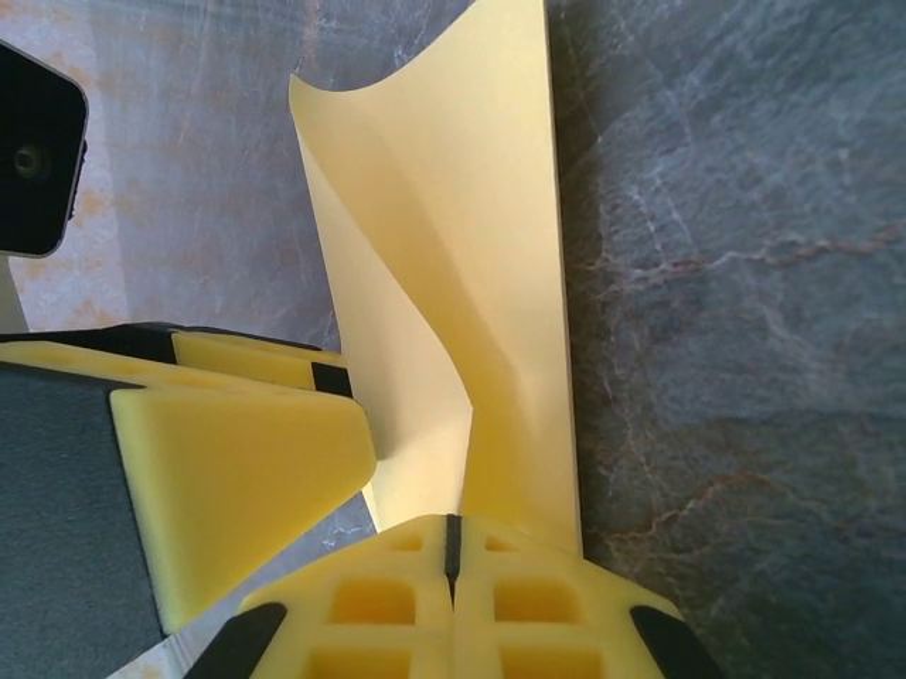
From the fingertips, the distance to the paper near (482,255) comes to 5 cm.
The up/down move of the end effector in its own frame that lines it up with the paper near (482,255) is 4 cm up.
